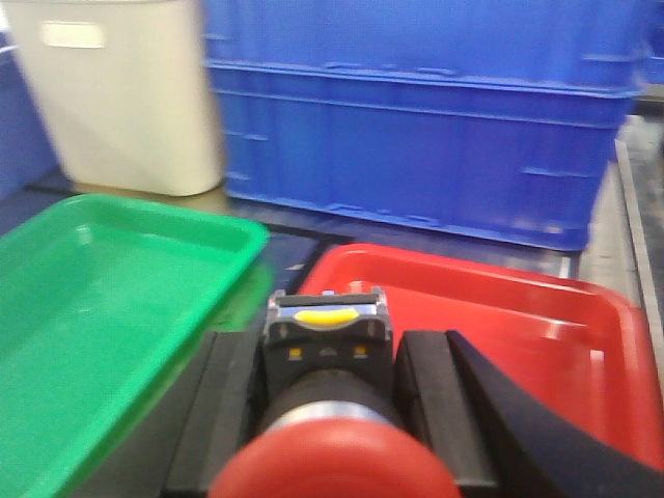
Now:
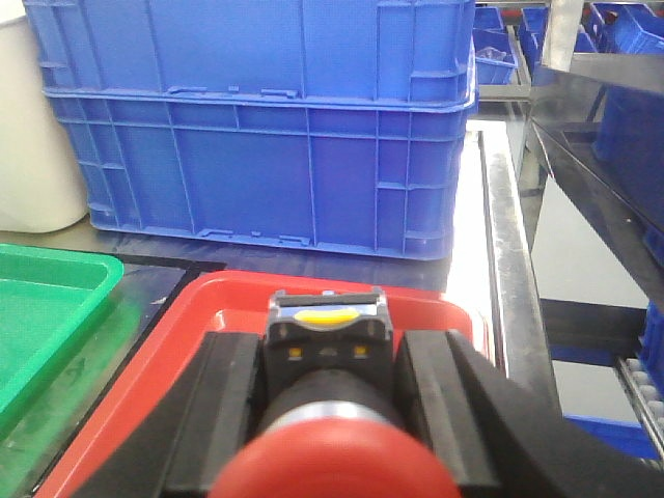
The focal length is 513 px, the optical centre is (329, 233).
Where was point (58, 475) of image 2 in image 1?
hidden
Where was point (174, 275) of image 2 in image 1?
[306, 244]
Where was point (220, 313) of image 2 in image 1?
[355, 284]
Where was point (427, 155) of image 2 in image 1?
[585, 141]
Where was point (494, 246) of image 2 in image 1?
[639, 242]
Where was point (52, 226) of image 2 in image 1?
[190, 190]
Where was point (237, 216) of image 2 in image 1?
[370, 192]
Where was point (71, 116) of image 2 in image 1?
[225, 87]
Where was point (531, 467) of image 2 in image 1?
on the gripper
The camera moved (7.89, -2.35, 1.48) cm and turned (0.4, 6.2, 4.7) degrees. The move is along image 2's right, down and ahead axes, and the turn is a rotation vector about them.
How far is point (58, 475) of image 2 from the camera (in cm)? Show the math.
Match in image 1: hidden, so can't triangulate
Depth by eye ~ 31.4 cm
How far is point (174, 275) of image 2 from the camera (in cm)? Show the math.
Match in image 1: (306, 244)
Lens distortion: small
With the camera's turn undone = (306, 244) rotated by (-0.4, -6.2, -4.7) degrees = (251, 252)
Parallax in x = 251 - 174 = 77 px
Pixels from centre = 251 - 329 = -78 px
Depth = (focal length * move right - pixels from centre * move ahead) / parallax = (513 * 7.89 - (-78) * 1.48) / 77 = (4047.57 - (-115.44)) / 77 = 4163.01 / 77 = 54.1 cm
